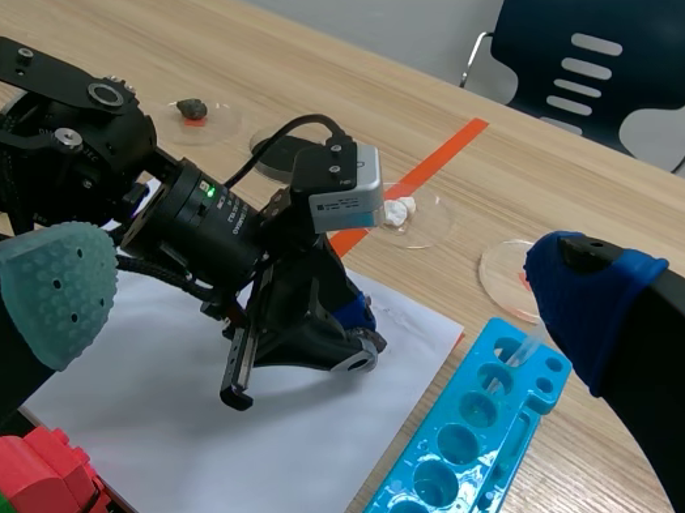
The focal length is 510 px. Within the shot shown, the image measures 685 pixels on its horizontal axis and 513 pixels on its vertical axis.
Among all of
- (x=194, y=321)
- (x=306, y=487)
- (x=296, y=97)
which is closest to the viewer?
(x=306, y=487)

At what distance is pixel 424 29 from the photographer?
1467mm

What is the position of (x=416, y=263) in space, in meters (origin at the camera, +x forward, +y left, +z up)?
(0.420, -0.061, -0.005)

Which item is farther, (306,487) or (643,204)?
(643,204)

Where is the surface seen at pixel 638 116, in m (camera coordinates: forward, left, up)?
(1.428, -0.868, 0.410)

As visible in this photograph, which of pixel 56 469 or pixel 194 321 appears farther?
pixel 194 321

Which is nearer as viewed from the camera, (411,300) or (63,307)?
(63,307)

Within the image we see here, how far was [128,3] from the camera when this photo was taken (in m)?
0.741

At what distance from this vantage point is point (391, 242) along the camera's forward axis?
1.425 feet

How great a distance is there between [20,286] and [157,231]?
15.8 cm

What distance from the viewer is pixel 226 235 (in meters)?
0.252

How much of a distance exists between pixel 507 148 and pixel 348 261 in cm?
27.5

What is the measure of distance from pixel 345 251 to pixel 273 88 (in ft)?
0.933

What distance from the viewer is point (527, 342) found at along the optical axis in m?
0.270

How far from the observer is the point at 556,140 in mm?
598

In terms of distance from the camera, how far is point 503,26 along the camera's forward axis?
1127 mm

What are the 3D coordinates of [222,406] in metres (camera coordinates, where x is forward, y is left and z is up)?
(0.314, 0.071, -0.090)

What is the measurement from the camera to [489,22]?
1385 mm

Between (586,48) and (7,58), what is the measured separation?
3.812ft

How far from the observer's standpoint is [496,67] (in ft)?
4.788

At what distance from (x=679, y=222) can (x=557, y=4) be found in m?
0.764

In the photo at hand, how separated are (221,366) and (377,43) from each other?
1.426 metres

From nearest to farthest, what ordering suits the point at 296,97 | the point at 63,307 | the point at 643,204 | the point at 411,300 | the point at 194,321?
1. the point at 63,307
2. the point at 194,321
3. the point at 411,300
4. the point at 643,204
5. the point at 296,97
